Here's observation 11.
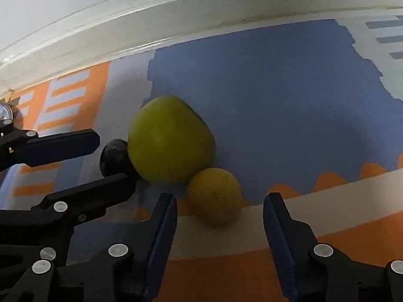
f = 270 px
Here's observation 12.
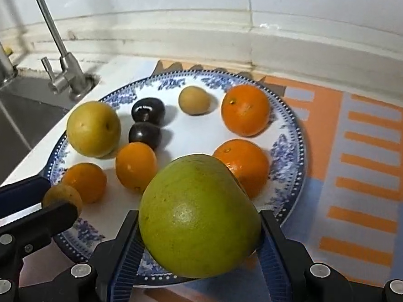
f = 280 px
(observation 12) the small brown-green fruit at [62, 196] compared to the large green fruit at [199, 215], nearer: the large green fruit
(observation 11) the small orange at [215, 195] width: 2.9 cm
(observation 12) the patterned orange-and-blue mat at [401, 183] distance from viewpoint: 17.2 cm
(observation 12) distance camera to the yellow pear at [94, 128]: 21.5 cm
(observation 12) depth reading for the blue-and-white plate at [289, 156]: 19.7 cm
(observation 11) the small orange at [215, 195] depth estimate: 12.2 cm
